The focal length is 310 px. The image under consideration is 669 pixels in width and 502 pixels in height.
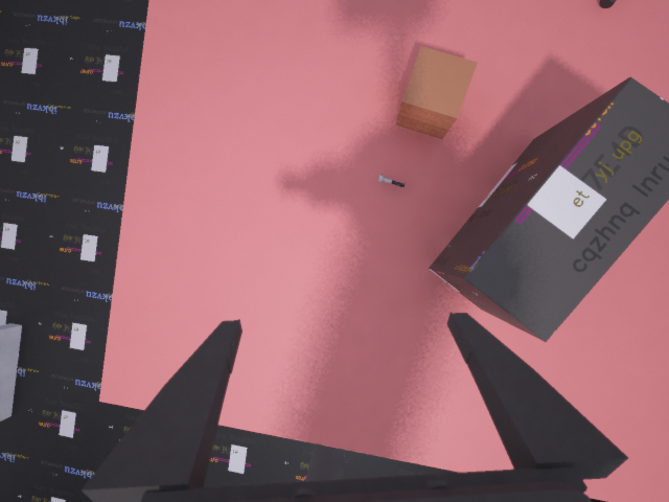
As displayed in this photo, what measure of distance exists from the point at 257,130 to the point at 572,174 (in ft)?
0.747

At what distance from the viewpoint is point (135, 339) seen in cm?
27.8

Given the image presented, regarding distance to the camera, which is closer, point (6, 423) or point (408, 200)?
point (408, 200)

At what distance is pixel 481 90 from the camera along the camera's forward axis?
0.817 ft

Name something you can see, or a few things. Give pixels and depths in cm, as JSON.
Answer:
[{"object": "box", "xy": [563, 211], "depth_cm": 15.9}, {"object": "cube", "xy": [435, 92], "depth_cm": 21.3}, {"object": "bolt", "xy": [389, 181], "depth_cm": 25.0}]

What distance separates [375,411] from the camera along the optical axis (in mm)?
258

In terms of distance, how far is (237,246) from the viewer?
0.268 metres

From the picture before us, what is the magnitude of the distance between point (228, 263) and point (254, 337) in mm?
69

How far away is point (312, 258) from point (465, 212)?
0.435 feet

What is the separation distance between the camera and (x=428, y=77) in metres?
0.213

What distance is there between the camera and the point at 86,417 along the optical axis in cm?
125.8

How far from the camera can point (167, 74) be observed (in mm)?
273

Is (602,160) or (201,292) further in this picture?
(201,292)

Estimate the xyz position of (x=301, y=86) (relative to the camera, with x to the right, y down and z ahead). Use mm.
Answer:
(-28, -141, 262)

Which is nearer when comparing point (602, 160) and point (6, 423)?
point (602, 160)

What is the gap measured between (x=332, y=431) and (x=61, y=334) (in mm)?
1522

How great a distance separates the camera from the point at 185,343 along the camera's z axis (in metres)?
0.273

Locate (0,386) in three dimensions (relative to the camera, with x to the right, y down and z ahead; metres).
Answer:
(-1.340, 0.543, 1.229)
